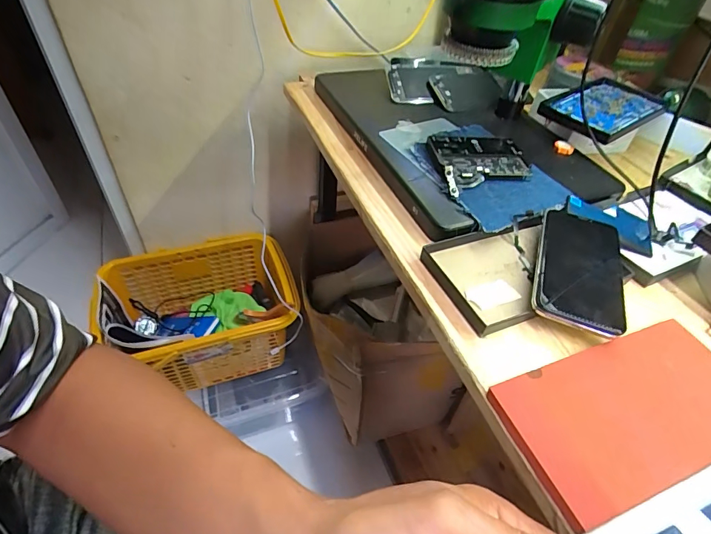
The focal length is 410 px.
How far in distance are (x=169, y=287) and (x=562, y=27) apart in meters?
0.832

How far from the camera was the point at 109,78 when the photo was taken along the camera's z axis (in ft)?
2.004

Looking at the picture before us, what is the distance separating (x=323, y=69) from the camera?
60.4cm

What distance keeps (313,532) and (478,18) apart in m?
0.368

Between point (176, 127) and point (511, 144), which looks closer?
point (511, 144)

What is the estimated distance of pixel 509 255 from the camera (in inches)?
15.71

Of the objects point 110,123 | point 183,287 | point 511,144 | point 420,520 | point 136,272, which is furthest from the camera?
point 183,287

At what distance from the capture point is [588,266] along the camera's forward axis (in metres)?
0.361

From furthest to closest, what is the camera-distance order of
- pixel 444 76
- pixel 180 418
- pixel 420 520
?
pixel 444 76, pixel 180 418, pixel 420 520

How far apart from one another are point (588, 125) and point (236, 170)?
53.1 cm

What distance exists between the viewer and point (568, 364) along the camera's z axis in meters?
0.316

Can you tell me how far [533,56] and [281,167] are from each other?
0.512 meters

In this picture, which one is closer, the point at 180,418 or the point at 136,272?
the point at 180,418

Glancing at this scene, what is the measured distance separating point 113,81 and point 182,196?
217 millimetres

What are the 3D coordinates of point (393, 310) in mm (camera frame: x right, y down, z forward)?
(81, 95, 895)

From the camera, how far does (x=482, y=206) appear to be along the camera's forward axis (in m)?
0.417

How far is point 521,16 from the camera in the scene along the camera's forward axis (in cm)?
34.0

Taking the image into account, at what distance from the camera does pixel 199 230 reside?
815 millimetres

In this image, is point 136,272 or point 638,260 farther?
point 136,272

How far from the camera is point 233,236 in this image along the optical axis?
857 millimetres

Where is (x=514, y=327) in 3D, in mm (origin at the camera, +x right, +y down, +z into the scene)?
(130, 49, 339)

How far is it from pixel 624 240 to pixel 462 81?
293 millimetres

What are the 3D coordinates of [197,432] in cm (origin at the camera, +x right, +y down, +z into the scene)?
(-8.4, 8.8, 22.0)
